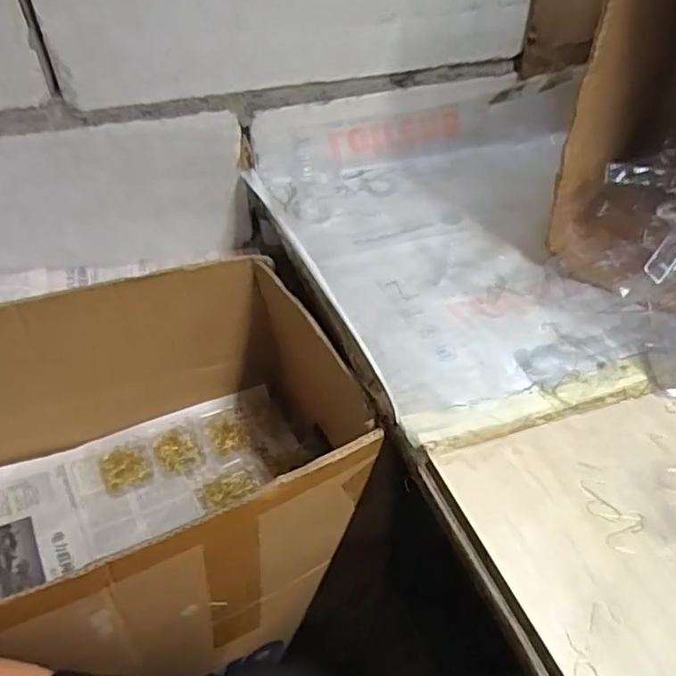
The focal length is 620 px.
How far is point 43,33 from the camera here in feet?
2.239

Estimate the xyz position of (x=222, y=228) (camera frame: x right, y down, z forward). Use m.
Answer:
(-0.153, -0.143, 0.879)

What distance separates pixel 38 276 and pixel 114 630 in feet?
1.591

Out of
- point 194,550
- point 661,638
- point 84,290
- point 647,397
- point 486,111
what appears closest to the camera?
point 661,638

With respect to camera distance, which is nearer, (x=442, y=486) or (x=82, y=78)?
(x=442, y=486)

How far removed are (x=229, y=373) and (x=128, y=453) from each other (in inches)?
6.57

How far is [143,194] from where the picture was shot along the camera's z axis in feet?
2.690

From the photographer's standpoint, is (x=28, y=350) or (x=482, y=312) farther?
(x=28, y=350)

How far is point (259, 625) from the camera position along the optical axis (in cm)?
60.3

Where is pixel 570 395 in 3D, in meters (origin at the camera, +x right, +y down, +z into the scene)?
(0.216, 0.056, 0.549)

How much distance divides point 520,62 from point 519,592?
29.34 inches

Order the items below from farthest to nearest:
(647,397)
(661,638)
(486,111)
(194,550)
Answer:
(486,111), (647,397), (194,550), (661,638)

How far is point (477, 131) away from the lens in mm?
918

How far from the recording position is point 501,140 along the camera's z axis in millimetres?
938

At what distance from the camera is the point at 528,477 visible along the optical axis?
47.6cm

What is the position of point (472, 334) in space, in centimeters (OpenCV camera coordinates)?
(13.6, 0.1, 60.3)

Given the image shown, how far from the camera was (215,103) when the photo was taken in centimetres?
78.4

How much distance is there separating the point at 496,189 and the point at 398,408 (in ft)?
1.467

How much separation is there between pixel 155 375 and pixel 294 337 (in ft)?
0.611

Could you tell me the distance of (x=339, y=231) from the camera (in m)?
0.767

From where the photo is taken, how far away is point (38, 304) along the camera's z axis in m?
0.685

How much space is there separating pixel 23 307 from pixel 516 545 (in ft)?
1.821
